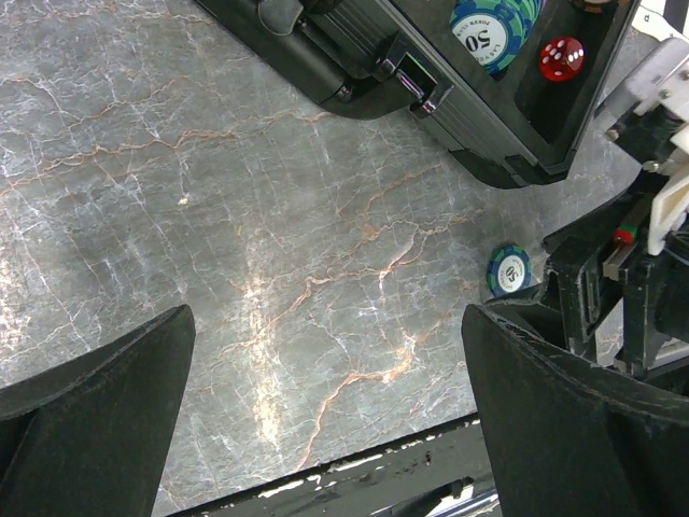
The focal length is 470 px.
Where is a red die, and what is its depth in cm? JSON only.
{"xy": [562, 58], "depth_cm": 25.9}
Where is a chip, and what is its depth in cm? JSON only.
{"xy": [508, 268], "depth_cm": 32.7}
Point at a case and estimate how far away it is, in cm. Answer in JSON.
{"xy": [371, 54], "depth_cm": 21.3}
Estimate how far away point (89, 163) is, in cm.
20.7
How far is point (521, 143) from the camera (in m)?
0.234
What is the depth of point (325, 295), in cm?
26.7
